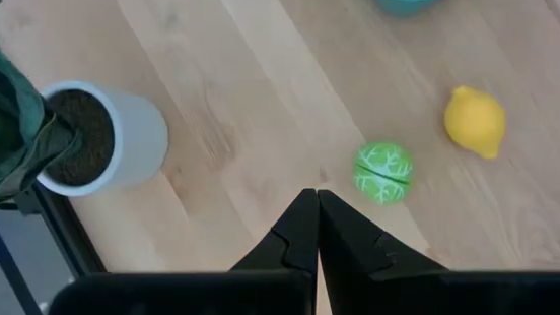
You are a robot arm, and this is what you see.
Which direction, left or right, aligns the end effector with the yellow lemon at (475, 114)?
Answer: right
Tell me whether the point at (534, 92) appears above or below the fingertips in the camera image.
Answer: above
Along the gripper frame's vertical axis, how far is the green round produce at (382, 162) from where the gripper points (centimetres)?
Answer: down by 4.3 cm
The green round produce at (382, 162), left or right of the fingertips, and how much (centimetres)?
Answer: right by 6.4 cm
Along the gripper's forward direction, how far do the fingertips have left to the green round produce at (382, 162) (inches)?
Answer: 5.8 in
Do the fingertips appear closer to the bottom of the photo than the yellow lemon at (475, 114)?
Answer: yes
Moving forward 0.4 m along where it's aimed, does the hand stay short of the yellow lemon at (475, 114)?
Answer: no
